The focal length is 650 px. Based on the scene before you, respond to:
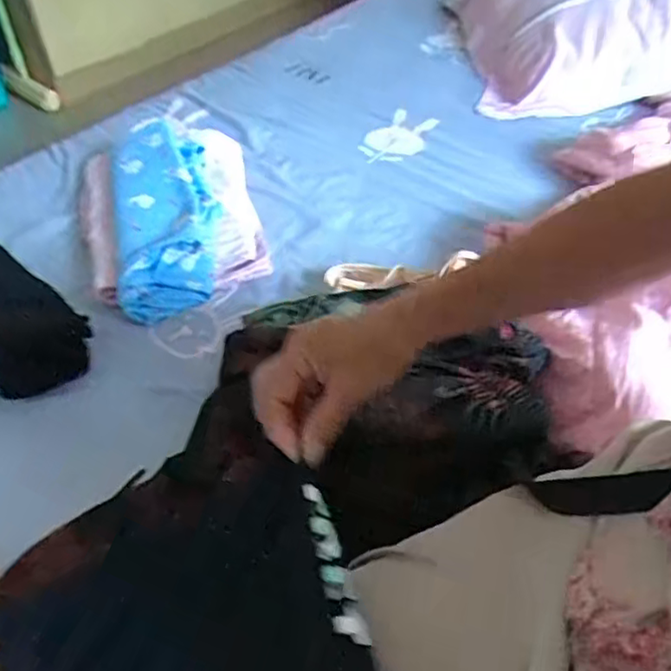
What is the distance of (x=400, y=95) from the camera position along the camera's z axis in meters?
1.149

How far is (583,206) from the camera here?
41.8 centimetres

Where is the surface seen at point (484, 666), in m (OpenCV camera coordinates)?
(0.088, 0.195, 0.382)

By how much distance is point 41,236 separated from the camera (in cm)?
80.2

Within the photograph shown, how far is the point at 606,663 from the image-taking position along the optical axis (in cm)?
33.2

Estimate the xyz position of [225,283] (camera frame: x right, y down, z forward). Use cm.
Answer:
(-12.7, -6.0, 74.5)

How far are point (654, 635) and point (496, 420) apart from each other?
236 millimetres

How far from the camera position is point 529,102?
963 millimetres

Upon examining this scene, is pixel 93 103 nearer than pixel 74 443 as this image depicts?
No

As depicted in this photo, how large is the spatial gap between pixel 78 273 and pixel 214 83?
43.2cm

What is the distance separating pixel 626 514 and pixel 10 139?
176.4 centimetres

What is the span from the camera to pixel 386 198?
2.800 ft

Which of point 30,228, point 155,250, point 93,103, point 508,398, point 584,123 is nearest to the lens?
point 508,398

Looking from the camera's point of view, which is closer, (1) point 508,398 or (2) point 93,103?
(1) point 508,398

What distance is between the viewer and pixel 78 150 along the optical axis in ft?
2.940

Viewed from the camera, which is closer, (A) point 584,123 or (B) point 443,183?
(B) point 443,183

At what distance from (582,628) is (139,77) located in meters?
1.591

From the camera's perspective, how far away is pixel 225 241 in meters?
0.755

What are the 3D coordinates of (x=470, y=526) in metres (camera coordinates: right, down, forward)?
(0.091, 0.128, 0.434)

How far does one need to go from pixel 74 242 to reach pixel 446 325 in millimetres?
513

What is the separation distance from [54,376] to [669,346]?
573mm

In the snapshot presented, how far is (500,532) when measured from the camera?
0.423 m

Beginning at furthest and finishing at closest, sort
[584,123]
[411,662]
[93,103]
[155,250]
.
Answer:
[93,103]
[584,123]
[155,250]
[411,662]
